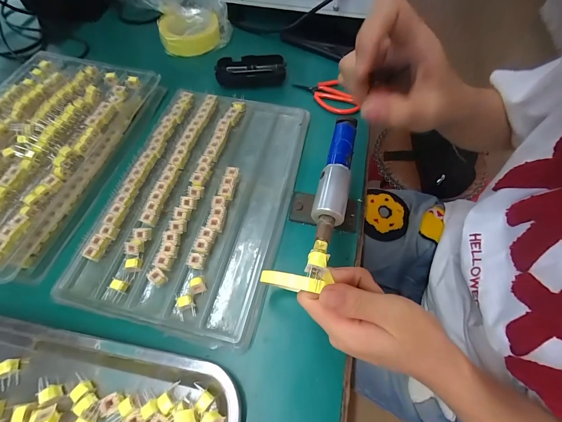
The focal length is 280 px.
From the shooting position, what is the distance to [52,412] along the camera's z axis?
23.2 centimetres

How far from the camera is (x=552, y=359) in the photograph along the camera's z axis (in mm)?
221

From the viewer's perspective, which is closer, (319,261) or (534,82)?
(319,261)

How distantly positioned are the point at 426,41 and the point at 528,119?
20.8cm

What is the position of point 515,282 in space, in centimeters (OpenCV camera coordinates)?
(22.6, 6.8, 27.0)

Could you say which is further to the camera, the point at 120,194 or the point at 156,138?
the point at 156,138

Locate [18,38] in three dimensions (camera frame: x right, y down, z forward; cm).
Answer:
(-50.9, -33.4, 54.3)

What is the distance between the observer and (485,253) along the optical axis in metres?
0.31

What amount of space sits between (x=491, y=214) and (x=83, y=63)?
0.60m

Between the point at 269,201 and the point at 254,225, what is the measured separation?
37mm

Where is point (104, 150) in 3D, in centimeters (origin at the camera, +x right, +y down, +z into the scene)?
(-23.8, -8.2, 37.6)

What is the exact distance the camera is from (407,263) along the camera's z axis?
45.6cm

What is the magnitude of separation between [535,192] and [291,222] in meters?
0.24

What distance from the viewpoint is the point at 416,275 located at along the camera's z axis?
1.477ft

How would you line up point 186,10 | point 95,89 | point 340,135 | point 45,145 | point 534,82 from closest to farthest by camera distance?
point 340,135
point 534,82
point 45,145
point 95,89
point 186,10

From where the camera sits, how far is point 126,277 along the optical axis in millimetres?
302

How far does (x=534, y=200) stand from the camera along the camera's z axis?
27.1 cm

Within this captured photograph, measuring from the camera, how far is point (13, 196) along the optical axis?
12.35 inches

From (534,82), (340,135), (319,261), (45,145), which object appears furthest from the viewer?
(45,145)

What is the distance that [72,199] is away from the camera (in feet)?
1.13

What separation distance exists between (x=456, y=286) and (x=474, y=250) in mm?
72

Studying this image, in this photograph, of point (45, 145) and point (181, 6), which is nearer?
point (45, 145)

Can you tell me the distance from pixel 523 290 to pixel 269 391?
9.90 inches
